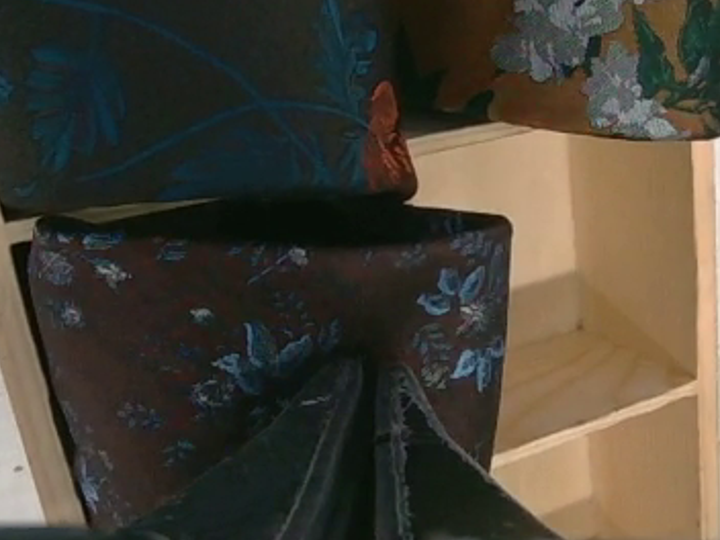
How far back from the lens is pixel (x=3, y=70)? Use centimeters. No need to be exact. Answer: ~13cm
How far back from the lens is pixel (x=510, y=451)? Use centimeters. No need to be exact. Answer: ~20cm
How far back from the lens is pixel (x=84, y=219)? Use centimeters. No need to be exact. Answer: ~14cm
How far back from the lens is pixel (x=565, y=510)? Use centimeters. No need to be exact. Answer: ~28cm
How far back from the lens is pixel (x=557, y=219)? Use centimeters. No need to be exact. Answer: ~25cm
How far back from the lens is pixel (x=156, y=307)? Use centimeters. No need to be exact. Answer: ~13cm
